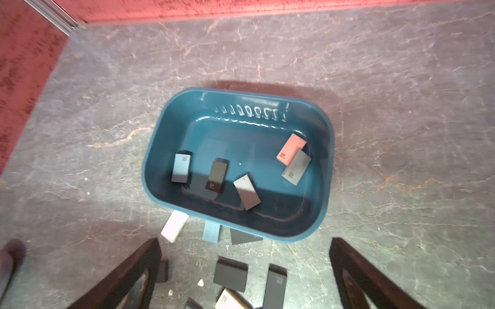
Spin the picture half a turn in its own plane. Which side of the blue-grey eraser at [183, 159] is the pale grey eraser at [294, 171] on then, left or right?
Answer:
left
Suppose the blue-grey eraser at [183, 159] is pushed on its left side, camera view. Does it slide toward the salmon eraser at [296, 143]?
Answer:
yes
